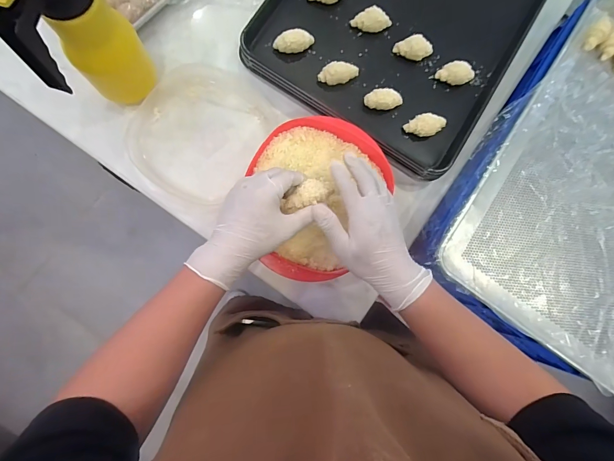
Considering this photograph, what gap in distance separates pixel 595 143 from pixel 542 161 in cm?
11.8

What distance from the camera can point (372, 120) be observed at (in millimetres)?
584

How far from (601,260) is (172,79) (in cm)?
77.5

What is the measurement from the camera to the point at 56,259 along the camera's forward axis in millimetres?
1438

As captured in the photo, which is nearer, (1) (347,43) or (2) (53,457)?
(2) (53,457)

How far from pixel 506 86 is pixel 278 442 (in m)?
0.737

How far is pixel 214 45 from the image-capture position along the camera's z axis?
0.594 meters

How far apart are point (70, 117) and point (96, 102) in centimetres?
4.6

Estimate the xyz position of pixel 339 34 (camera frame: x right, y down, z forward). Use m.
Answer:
(0.056, -0.340, 0.594)

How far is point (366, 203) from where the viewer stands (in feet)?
1.320

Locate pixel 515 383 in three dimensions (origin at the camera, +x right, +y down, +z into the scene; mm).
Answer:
(220, 161, 360)

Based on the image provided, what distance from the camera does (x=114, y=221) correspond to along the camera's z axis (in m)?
1.472

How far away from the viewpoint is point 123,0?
55.3 cm

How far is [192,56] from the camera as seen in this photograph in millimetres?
591

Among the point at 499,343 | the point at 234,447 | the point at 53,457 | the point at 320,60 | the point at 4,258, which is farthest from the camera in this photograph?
the point at 4,258

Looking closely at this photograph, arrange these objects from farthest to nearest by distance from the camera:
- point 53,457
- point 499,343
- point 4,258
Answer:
point 4,258 → point 499,343 → point 53,457

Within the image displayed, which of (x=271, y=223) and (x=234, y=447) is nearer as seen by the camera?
(x=234, y=447)

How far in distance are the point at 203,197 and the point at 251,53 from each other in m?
0.247

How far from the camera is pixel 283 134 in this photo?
50.8cm

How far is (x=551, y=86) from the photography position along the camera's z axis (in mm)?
569

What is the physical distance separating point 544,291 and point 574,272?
0.069 metres

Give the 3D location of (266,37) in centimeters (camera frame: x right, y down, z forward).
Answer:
(-6.6, -31.8, 56.6)

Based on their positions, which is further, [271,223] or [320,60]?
[320,60]
